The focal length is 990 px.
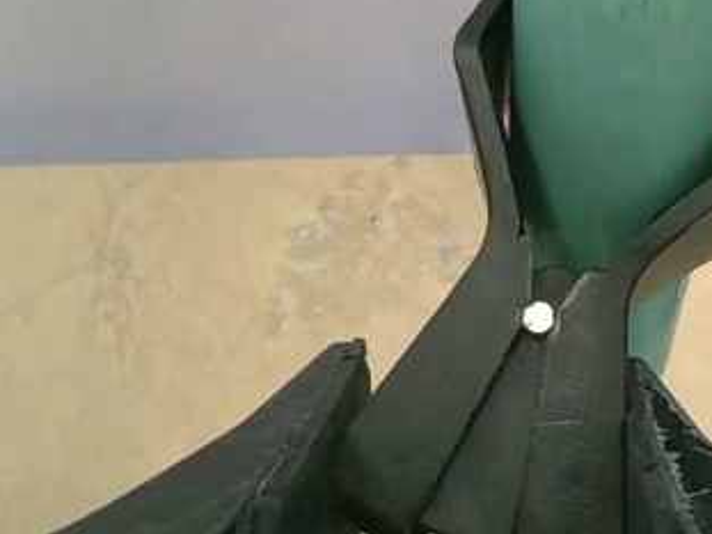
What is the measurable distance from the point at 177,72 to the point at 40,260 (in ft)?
0.406

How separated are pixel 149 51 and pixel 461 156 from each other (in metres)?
0.179

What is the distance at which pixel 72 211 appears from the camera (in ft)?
1.833

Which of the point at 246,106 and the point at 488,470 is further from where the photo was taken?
the point at 246,106

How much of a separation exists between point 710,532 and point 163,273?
467 mm

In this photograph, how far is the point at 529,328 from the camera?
0.127 m

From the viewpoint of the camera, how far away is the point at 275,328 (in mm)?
502

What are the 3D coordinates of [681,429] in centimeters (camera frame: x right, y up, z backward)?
(3.7, -1.8, -10.7)

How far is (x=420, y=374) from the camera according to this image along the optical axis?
126mm

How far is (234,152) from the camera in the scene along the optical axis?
609 mm

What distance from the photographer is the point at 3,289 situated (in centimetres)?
53.0

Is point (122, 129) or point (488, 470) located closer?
point (488, 470)

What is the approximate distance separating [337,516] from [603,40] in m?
0.067

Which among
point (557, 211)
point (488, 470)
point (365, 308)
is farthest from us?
point (365, 308)

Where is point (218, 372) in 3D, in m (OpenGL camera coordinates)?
(-0.062, -0.049, -0.490)

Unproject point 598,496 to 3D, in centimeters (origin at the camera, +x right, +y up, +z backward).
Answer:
(2.8, -2.7, -11.3)

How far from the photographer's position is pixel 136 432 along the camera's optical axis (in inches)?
18.65

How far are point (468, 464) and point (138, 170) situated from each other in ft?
1.576

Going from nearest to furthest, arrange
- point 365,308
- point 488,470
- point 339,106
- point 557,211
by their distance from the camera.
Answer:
point 488,470 < point 557,211 < point 365,308 < point 339,106

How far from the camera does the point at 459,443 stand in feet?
0.395

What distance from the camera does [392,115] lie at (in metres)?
0.587
